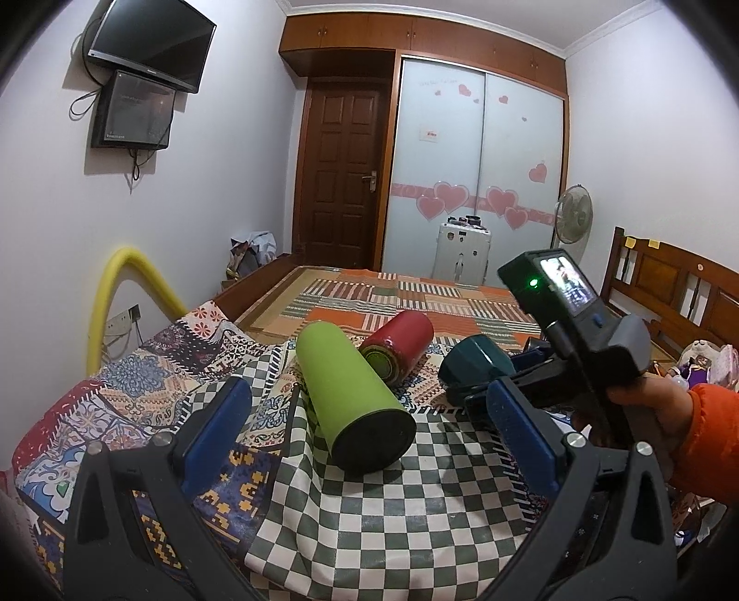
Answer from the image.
What distance separates pixel (523, 97) from pixel (504, 240), in m? Format: JSON
Answer:
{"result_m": 1.30}
Are the camera and pixel (428, 242) separated by more than 0.95 m? Format: JSON
Answer:
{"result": true}
How far away does pixel (491, 347) sit from the point where this was shot, in m? Format: JSON
Answer:
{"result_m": 0.26}
What distance is pixel (523, 97) from the camera at, in m? Format: JSON
Answer:
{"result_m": 1.68}
Range to pixel (449, 91), in m? Format: JSON
Answer:
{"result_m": 1.77}
Checking: how far is pixel (504, 240) from my camera right now, in m? Format: JSON
Answer:
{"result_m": 2.13}
